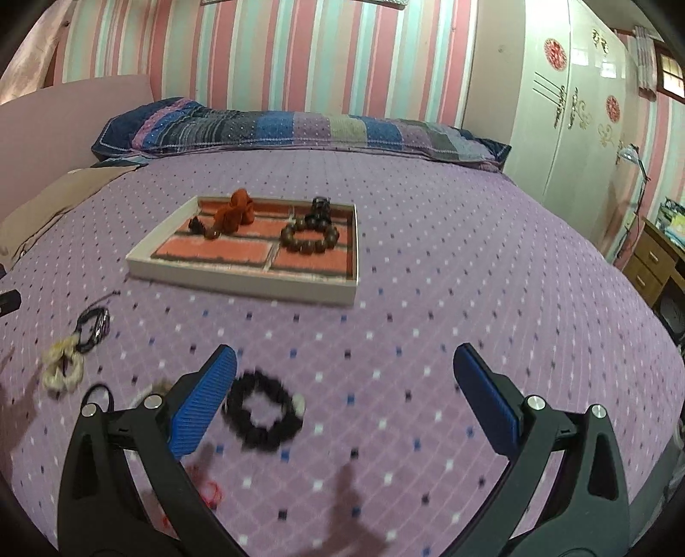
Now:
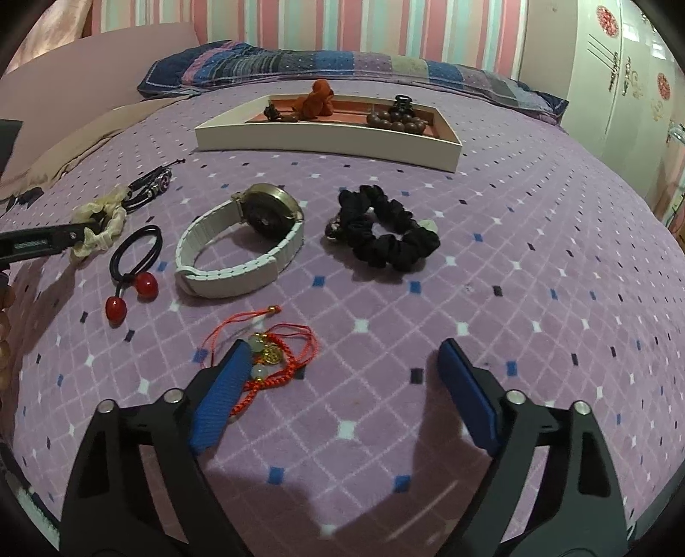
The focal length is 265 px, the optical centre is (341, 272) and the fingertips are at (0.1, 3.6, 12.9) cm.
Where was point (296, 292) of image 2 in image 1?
[206, 457]
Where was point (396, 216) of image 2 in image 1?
[275, 393]
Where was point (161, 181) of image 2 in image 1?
[102, 326]
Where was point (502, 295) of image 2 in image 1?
[358, 456]
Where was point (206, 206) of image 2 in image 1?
[140, 365]
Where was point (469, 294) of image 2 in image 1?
[329, 457]
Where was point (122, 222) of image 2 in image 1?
[81, 369]
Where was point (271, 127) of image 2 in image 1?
[186, 268]
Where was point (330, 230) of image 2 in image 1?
[224, 409]
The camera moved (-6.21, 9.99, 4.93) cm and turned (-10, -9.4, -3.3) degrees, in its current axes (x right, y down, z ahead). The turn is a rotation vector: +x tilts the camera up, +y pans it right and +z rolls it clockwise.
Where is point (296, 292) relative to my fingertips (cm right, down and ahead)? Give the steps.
In image 1: (206, 457)
Lens distortion: too large to triangulate
Depth ≈ 14.1 cm
Right of the camera = (x - centre x) × depth / focal length = (296 - 341) × 14.1 / 265 = -2.4 cm
Down from the camera = (y - centre y) × depth / focal length = (292 - 272) × 14.1 / 265 = 1.1 cm
From the fingertips = (right, down, depth) - fingertips = (-2.4, 1.1, 14.1) - (0.1, 3.6, 12.9) = (-2.5, -2.5, 1.2) cm
Would closing now pinch that exact spot? no
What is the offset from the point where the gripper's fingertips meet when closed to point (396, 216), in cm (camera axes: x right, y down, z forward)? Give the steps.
In image 1: (275, 393)
Lens distortion: too large to triangulate
Depth ≈ 17.1 cm
Right of the camera ≈ 3.7 cm
Down from the camera ≈ -3.7 cm
From the fingertips = (right, down, depth) - fingertips = (3.7, -3.7, 17.1) - (0.1, 3.6, 12.9) = (3.6, -7.3, 4.2) cm
Would closing now pinch that exact spot? no
